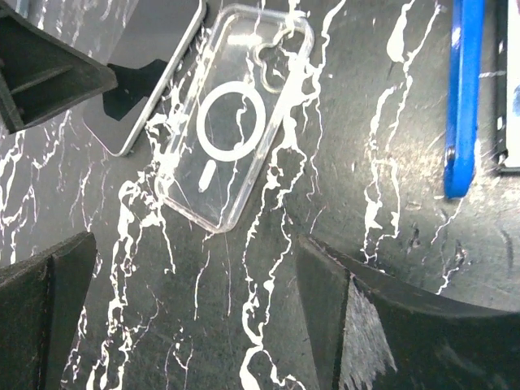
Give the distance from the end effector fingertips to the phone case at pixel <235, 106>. 136 millimetres
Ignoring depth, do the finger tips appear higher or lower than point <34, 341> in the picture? higher
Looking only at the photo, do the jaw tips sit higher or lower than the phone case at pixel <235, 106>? lower
